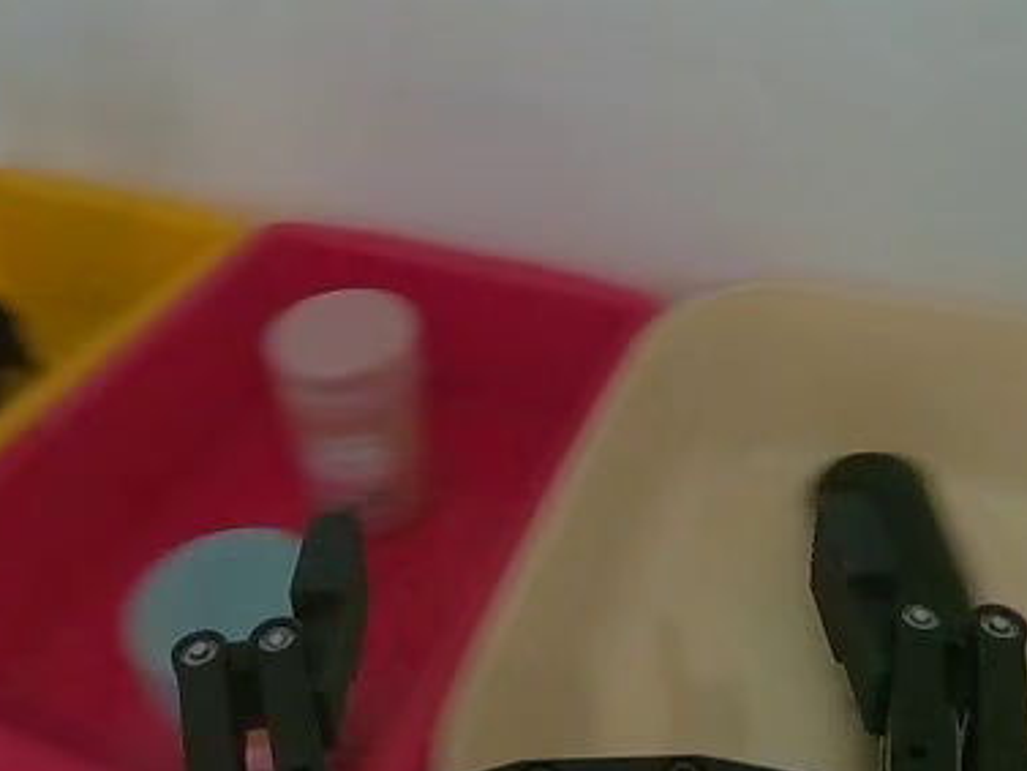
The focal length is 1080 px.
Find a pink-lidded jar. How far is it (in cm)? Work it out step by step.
Location: (339, 352)
Opposite edges: (284, 410), (420, 410)
Size in pixels = 420 − 284 = 136 px
True size ≈ 4.7 cm
Depth = focal length × true size ÷ size in pixels = 1080 × 4.7 ÷ 136 = 37.3 cm
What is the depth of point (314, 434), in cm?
36.9
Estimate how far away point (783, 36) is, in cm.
37.1
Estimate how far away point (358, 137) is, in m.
0.46
